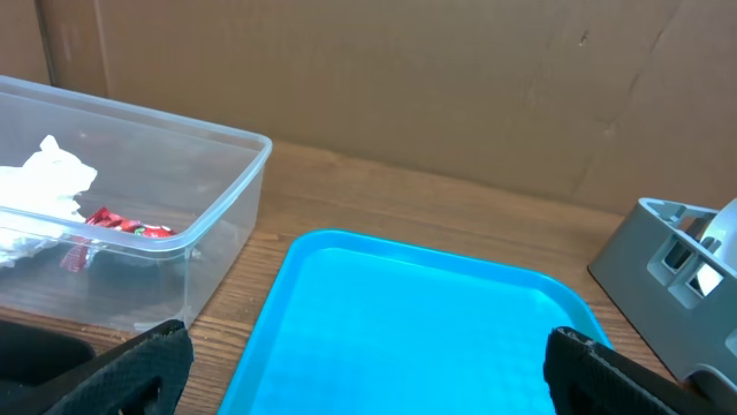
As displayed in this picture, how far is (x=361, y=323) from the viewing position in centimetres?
31.6

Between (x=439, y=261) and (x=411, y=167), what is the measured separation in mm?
257

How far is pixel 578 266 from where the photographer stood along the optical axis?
1.540ft

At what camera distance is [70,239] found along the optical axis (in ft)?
0.688

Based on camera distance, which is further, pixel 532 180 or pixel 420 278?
pixel 532 180

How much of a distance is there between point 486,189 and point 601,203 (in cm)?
20.9

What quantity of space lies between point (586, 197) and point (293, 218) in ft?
1.647

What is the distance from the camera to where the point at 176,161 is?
0.378 meters

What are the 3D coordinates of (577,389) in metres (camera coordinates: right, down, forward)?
(0.046, 0.040, 0.083)

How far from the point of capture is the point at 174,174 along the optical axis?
38.6cm

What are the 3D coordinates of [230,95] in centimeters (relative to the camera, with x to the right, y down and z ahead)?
(-22.0, -18.0, 58.9)

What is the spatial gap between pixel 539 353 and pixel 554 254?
0.191m

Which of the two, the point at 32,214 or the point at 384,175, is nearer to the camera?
the point at 32,214

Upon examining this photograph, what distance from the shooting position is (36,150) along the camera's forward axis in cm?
38.1

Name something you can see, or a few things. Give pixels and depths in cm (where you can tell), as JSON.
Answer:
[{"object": "teal tray", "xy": [403, 311], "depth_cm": 33.6}, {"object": "clear tub", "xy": [219, 218]}]

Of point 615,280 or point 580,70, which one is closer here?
point 615,280

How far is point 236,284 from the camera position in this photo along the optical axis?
0.327 meters

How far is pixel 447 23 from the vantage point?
51.6 cm
